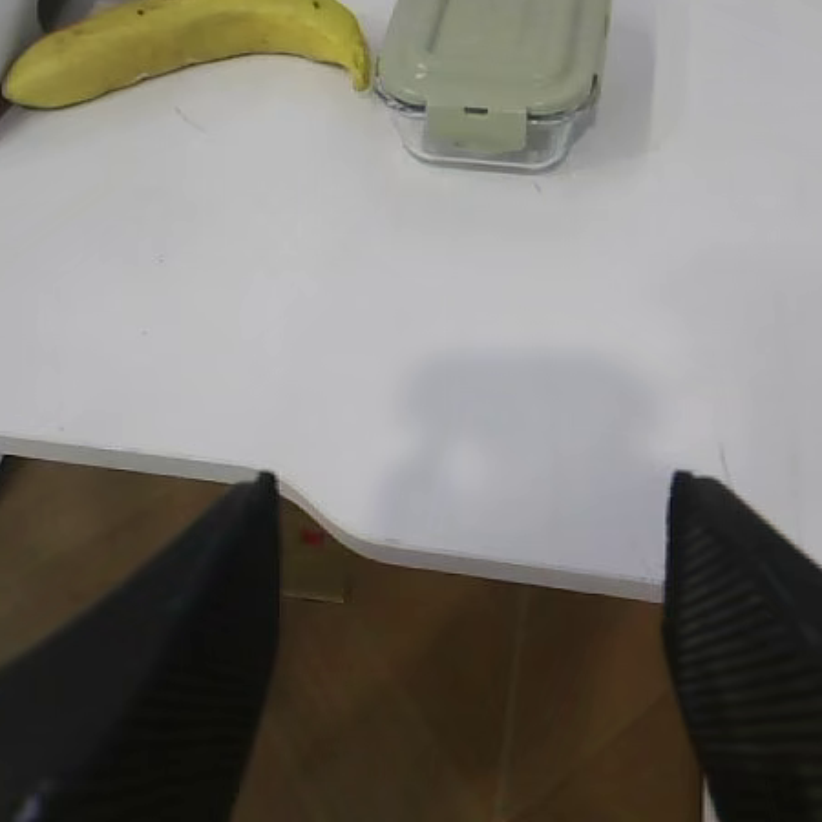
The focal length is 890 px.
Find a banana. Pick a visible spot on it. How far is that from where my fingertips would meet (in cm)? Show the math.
Where the fingertips would meet: at (468, 538), depth ≈ 12.1 cm
Banana: at (214, 19), depth ≈ 48.8 cm
Forward = object depth - fingertip depth = 48.8 - 12.1 = 36.7 cm
Right of the fingertips ≈ -14.1 cm
Down from the fingertips ≈ -20.5 cm
Distance = sqrt(forward^2 + right^2 + down^2) = sqrt(36.7^2 + (-14.1)^2 + (-20.5)^2) = 44.3 cm
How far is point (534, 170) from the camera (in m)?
0.458
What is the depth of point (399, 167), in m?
0.462
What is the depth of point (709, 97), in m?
0.488
